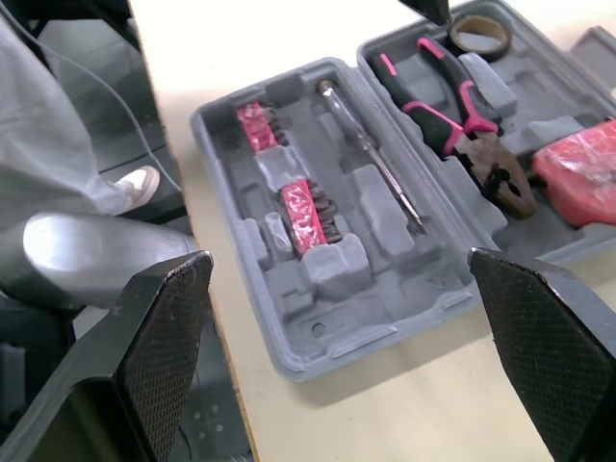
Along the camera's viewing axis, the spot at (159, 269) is 8 centimeters out.
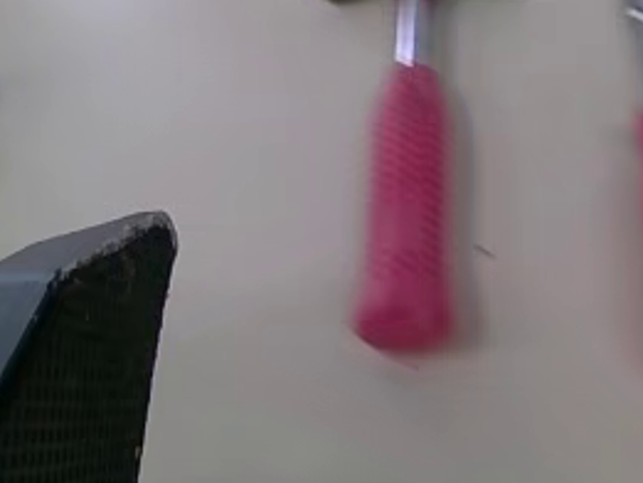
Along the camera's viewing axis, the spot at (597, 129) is 26 centimeters out.
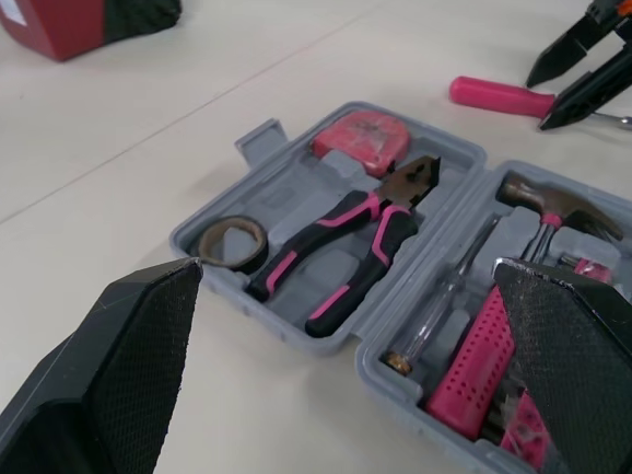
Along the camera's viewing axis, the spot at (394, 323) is 21 centimeters out.
